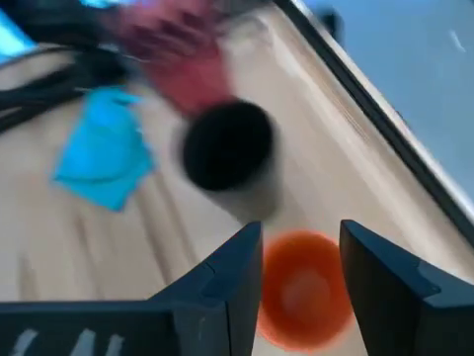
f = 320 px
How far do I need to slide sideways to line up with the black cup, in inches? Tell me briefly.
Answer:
2.0 inches to the left.
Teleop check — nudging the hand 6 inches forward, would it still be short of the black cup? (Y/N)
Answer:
Y
